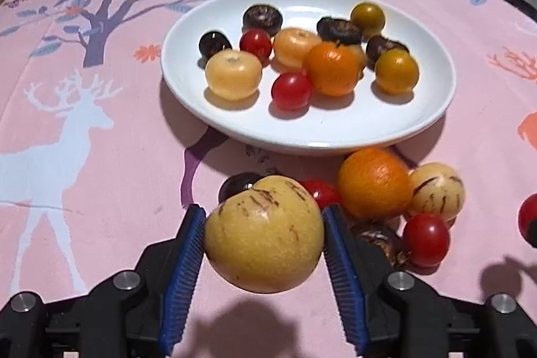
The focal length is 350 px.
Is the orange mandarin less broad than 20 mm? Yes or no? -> no
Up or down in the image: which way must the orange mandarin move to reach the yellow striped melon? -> down
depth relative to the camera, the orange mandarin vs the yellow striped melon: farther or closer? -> farther
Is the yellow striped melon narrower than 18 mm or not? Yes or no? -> no
